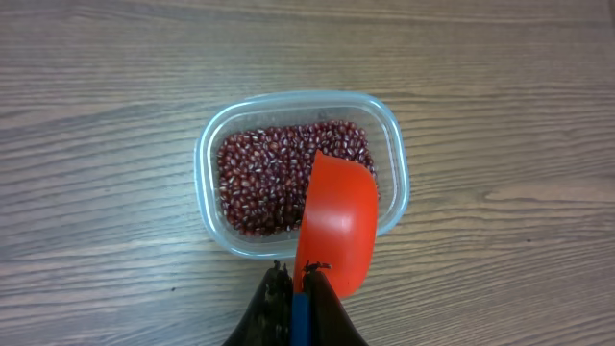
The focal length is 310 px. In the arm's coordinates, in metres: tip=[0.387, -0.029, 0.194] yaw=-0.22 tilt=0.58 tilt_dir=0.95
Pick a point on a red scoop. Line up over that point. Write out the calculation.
Red scoop: pixel (335, 226)
Spot straight below the gripper: (256, 234)
Offset right in the image ~ 0.015 m
Offset up in the image ~ 0.017 m
Image right, in the arm's axes = (cos(yaw), sin(yaw)) = (cos(-0.22), sin(-0.22)) = (0.976, -0.218)
Image up, in the arm's axes = (-sin(yaw), cos(yaw)) = (0.218, 0.976)
Move = offset right * image right + offset up * image up = 0.015 * (0.976, -0.218) + 0.017 * (0.218, 0.976) = (0.018, 0.013) m
Goal = tip + move = (0.387, -0.029) + (0.018, 0.013) = (0.405, -0.016) m
Length of the move = sqrt(0.018**2 + 0.013**2) = 0.022 m
Lined up before the move (within 0.02 m)? 0.022 >= 0.02, so no
